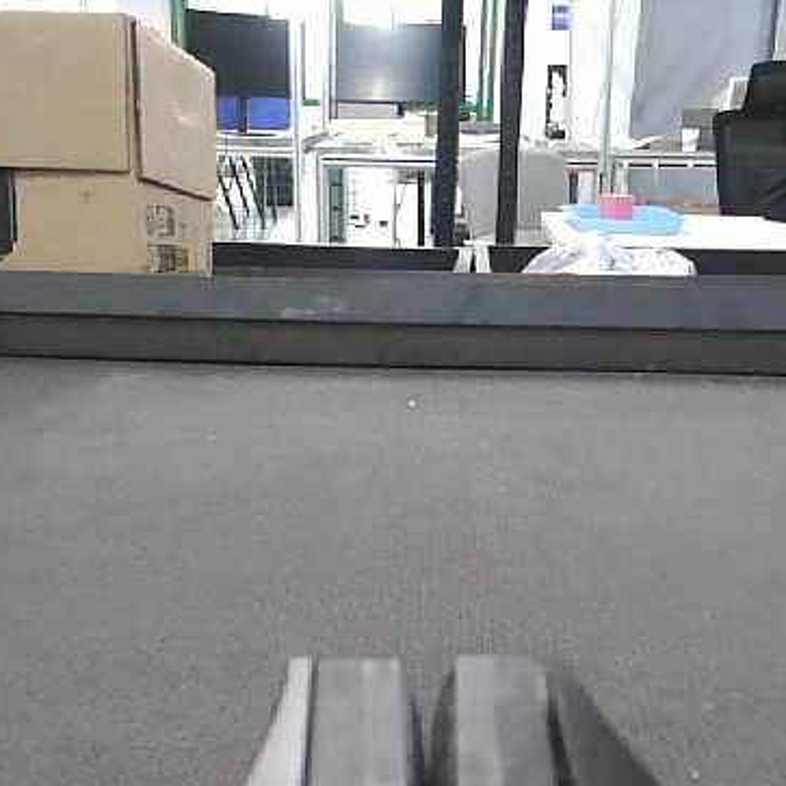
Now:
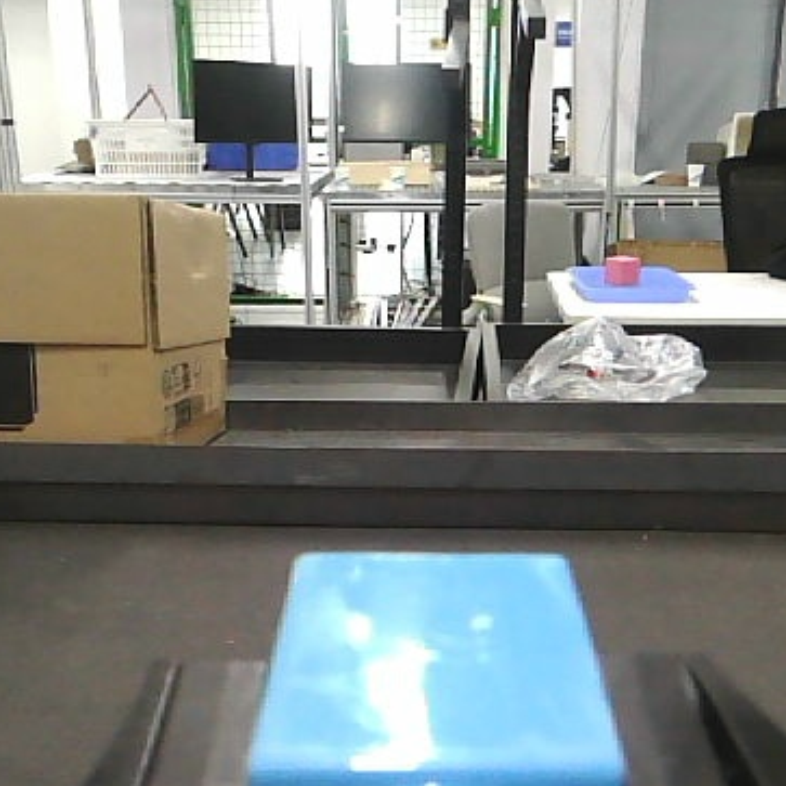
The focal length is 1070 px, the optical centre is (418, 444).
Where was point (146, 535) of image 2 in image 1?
[127, 367]
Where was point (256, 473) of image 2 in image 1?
[241, 306]
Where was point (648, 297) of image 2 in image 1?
[642, 229]
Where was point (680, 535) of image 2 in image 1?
[673, 375]
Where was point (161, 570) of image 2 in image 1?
[141, 390]
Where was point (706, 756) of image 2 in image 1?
on the gripper
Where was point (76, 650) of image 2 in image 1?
[52, 441]
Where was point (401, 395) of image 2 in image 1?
hidden
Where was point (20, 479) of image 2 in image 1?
out of view
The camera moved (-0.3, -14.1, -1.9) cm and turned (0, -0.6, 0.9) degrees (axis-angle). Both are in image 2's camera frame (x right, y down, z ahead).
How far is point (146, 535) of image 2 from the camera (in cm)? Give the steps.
Same point in image 1: (127, 367)
Lens distortion: small
Without the rotation = (127, 367) rotated by (0, 0.6, -0.9) degrees = (138, 372)
Disparity in y = 372 - 535 = -163 px
Pixels from centre = 372 - 444 = -72 px
Depth = (focal length · move down - pixels from centre · move ahead) / disparity = (1070 · (-14.1) - (-72) · (-1.9)) / (-163) = (-15087 - 136.8) / (-163) = -15223.8 / (-163) = 93.4 cm
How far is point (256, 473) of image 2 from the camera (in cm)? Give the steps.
Same point in image 1: (241, 306)
Lens distortion: small
Without the rotation = (241, 306) rotated by (0, 0.6, -0.9) degrees = (250, 309)
Disparity in y = 309 - 473 = -164 px
Pixels from centre = 309 - 444 = -135 px
Depth = (focal length · move down - pixels from centre · move ahead) / disparity = (1070 · (-14.1) - (-135) · (-1.9)) / (-164) = (-15087 - 256.5) / (-164) = -15343.5 / (-164) = 93.6 cm
